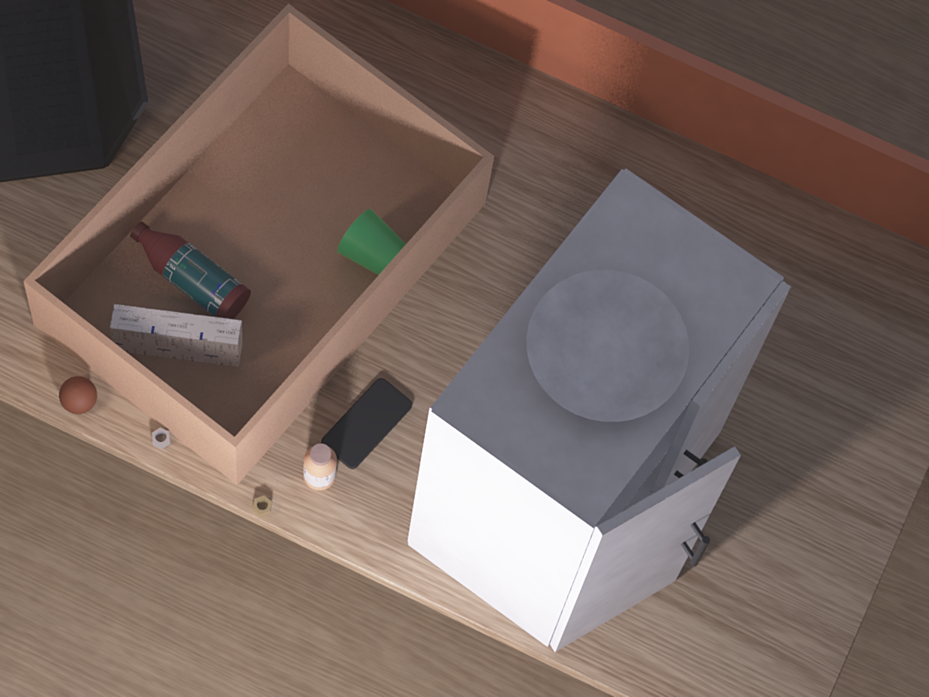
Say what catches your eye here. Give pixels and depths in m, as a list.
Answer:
- laptop (66, 84): 3.971 m
- plate (608, 345): 3.263 m

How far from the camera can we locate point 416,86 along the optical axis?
4.028m

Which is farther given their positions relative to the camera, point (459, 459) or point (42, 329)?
point (42, 329)

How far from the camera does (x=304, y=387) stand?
12.232 ft

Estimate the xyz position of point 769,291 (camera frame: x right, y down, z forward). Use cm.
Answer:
(39.8, -7.4, 331.1)

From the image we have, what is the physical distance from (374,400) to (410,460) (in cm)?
10.8

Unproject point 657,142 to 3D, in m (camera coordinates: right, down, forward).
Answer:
(0.306, -0.326, 4.021)

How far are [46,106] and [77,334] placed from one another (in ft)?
1.462

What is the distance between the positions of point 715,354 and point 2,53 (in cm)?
135.2

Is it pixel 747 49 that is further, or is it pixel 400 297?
pixel 747 49

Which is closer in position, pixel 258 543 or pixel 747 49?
pixel 258 543

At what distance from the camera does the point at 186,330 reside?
147.47 inches

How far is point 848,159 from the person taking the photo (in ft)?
12.669

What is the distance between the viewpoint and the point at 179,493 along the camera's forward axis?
4407 millimetres

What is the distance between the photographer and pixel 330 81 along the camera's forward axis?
3966 millimetres

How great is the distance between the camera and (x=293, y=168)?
3.957m

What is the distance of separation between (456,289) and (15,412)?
0.963 metres

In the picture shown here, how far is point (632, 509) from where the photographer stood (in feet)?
10.460
